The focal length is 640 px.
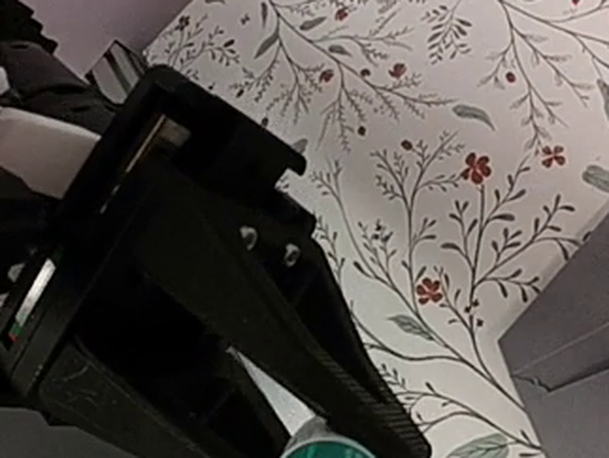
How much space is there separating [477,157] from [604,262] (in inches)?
3.98

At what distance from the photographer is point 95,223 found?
5.92 inches

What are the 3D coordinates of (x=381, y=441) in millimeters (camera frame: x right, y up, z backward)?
(16, -44, -127)

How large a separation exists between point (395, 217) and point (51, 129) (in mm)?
267

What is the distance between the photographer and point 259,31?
1.690 feet

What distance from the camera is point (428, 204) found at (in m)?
0.374

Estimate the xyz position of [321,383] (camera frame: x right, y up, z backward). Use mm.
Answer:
(4, -31, -129)

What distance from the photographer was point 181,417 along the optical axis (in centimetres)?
13.9

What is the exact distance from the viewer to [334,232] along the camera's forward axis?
1.321 ft

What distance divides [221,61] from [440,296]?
0.290m

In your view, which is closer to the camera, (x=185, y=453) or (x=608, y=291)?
(x=185, y=453)

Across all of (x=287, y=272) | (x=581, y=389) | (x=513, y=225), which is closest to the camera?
(x=287, y=272)

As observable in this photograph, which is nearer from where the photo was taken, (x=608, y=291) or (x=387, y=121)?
(x=608, y=291)

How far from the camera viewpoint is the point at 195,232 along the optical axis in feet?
0.446

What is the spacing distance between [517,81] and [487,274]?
0.123m

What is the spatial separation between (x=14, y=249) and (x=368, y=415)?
7.7 cm

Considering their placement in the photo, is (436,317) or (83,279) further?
(436,317)

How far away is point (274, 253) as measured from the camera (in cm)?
16.1

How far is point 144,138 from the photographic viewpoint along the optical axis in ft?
0.501

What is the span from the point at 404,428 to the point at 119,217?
0.262 ft

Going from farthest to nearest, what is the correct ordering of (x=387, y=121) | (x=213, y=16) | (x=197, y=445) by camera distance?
1. (x=213, y=16)
2. (x=387, y=121)
3. (x=197, y=445)

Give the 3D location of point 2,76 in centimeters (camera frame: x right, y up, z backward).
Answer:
(-6.2, 3.3, -12.1)

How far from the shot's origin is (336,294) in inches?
6.68
